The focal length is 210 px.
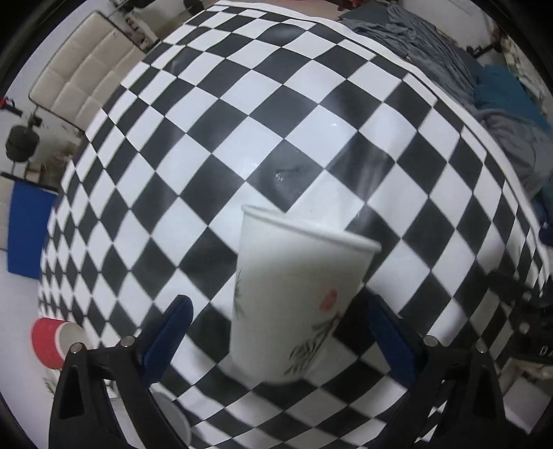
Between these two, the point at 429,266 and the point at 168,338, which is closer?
the point at 168,338

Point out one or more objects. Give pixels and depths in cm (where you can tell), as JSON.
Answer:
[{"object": "checkered tablecloth", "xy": [311, 131], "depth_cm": 16.6}, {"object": "white paper cup", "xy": [297, 297]}, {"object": "red cup", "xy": [52, 342]}, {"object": "grey cup", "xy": [175, 418]}]

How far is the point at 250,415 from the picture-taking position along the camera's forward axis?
159 millimetres

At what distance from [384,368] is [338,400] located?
5.2cm

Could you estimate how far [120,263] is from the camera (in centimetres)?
18.3

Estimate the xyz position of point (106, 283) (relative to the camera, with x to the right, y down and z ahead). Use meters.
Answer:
(-0.204, 0.056, 0.185)

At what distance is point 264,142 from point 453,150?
7.42 inches

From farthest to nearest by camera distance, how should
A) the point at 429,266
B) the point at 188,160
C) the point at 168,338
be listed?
the point at 188,160
the point at 429,266
the point at 168,338

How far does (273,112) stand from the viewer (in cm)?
17.1

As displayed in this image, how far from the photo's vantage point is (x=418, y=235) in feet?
0.49

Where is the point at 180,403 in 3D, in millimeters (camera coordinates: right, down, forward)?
(-115, 193, 168)

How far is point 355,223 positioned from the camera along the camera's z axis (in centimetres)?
15.7

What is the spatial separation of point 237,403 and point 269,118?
0.28m

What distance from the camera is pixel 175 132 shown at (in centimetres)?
18.2

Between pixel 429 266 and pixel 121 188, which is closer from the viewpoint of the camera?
pixel 429 266

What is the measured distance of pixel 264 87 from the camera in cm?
17.4

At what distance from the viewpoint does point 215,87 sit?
0.593 feet

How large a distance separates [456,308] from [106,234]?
377mm
